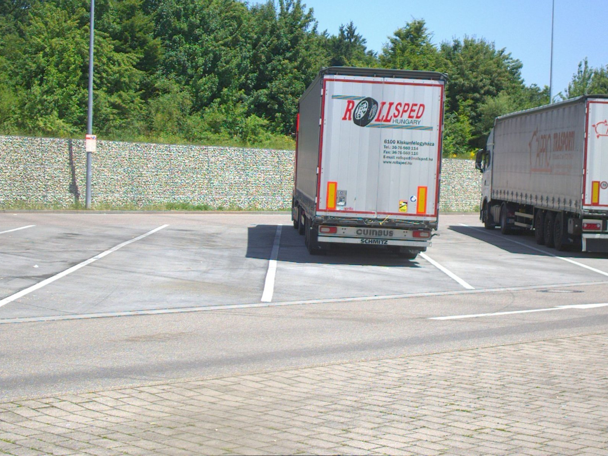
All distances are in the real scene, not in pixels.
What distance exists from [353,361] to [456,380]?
6.32ft

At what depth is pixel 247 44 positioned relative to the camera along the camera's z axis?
58633 millimetres

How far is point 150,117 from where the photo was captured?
55.0m

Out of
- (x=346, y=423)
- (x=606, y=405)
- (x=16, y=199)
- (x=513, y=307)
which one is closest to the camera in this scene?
(x=346, y=423)

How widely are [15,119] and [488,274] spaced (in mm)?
27773

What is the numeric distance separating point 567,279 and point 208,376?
1569 centimetres

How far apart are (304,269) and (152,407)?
16.4m

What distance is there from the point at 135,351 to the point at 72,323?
10.1 feet

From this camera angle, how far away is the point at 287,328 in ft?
49.6

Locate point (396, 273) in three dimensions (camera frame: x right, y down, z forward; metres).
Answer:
(1.76, 0.87, 24.78)

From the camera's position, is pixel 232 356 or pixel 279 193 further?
pixel 279 193

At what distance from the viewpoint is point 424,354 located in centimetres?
1241

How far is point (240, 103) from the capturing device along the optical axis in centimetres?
5710

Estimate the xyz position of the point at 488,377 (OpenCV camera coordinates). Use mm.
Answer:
(1444, 1167, 10223)

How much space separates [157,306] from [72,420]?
9.97m

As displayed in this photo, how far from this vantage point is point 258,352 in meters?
12.4

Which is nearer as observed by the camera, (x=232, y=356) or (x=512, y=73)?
(x=232, y=356)

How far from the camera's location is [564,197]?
35.2 metres

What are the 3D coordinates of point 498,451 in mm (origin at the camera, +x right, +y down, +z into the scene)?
(1113, 1267, 7452)

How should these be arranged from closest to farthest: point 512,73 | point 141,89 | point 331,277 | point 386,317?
point 386,317 → point 331,277 → point 141,89 → point 512,73

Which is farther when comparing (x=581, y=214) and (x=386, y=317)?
(x=581, y=214)

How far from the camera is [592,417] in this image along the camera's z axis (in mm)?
8629

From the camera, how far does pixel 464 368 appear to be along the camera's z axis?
1070cm
